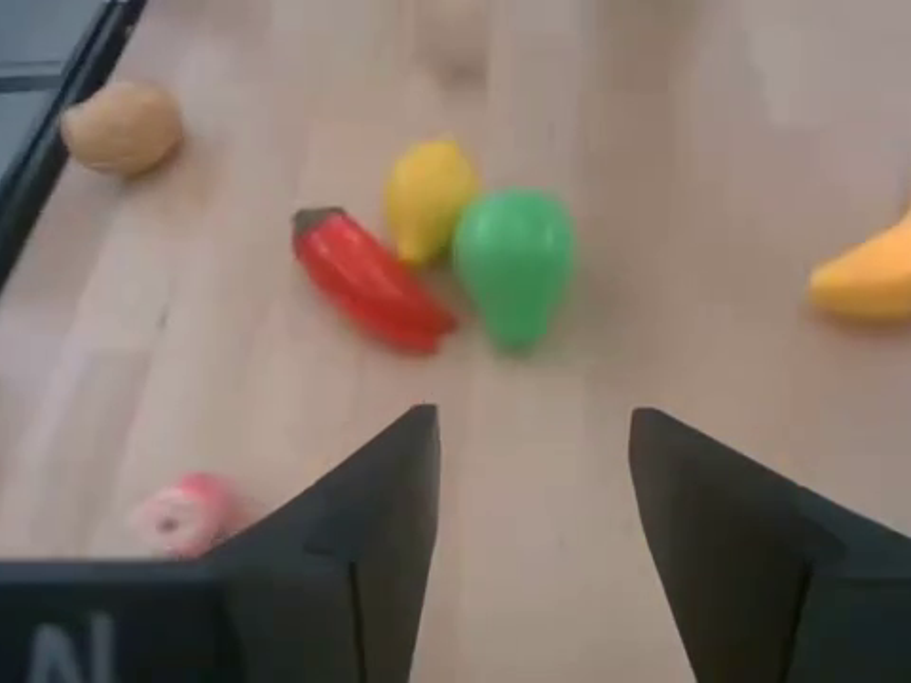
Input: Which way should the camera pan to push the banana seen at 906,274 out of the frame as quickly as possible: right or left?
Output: left
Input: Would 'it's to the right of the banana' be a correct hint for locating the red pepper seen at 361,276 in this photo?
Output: no
